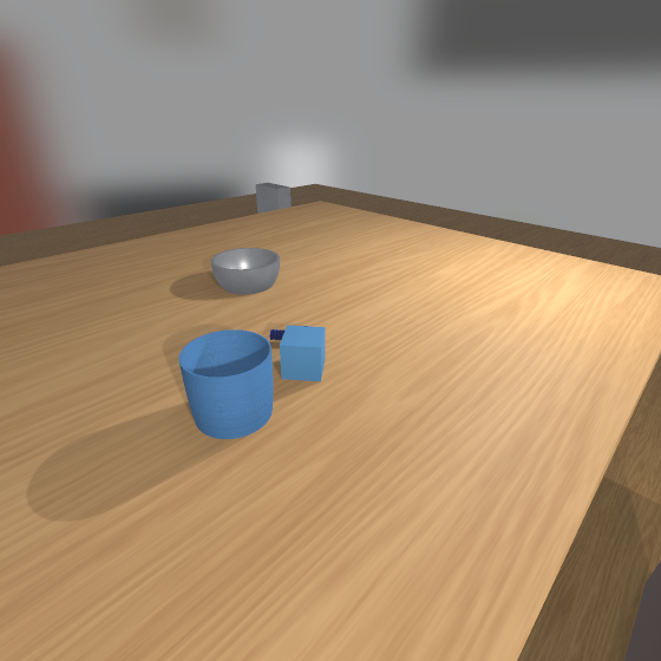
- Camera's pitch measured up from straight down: 61 deg
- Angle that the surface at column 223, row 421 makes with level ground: 86 deg
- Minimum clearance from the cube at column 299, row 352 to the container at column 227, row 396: 32 millimeters
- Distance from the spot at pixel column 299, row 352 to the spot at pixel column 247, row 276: 265 millimeters
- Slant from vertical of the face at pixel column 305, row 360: 0 deg
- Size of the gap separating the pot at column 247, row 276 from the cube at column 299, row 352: 209 millimeters
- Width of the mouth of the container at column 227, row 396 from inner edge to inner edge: 89 millimeters
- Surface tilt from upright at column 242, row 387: 0 deg
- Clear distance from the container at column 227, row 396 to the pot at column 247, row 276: 259 millimeters
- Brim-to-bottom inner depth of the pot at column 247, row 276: 48 millimeters
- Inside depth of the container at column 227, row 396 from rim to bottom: 77 millimeters
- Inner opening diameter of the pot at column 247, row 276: 114 millimeters
